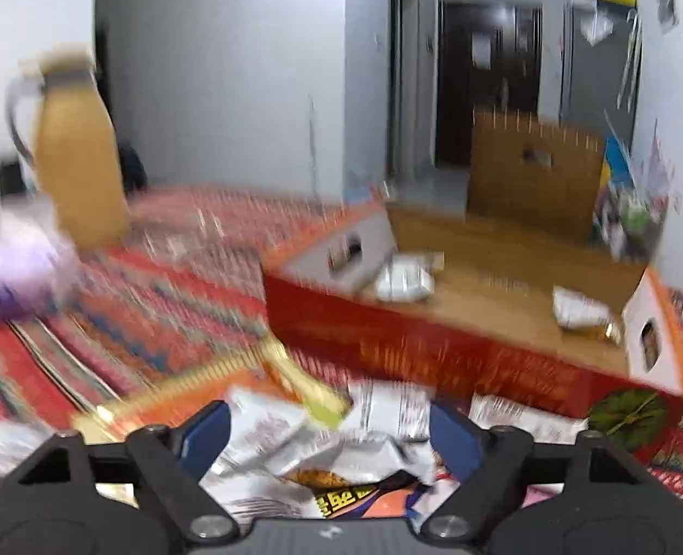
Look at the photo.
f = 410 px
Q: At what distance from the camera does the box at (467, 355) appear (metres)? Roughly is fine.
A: about 0.25 m
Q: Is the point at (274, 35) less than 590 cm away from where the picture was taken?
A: yes
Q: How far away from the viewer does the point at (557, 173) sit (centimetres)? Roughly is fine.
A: about 98 cm
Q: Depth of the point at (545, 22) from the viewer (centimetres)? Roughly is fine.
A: about 334 cm
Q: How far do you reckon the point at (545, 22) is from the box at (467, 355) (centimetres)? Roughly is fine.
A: about 472 cm
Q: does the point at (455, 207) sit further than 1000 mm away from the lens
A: yes
